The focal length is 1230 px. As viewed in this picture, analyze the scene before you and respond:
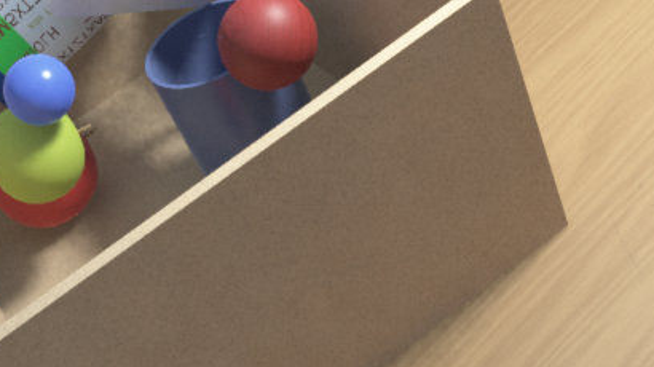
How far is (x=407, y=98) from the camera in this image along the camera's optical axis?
0.60 metres

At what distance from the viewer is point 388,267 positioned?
64.4 centimetres

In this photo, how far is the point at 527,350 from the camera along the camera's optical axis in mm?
652

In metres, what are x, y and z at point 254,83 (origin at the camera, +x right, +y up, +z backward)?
(-0.041, 0.056, -0.694)

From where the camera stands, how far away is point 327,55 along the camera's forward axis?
2.819ft

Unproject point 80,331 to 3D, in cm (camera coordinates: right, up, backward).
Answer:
(-11.3, -6.8, -55.7)

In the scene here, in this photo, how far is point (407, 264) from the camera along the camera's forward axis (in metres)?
0.65

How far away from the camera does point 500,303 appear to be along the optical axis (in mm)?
681

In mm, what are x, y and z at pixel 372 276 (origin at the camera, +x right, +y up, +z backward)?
(24, -49, -641)

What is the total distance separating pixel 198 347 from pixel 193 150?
210mm

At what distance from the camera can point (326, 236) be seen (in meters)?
0.61

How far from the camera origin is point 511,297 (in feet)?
2.24

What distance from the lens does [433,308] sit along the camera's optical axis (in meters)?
0.68
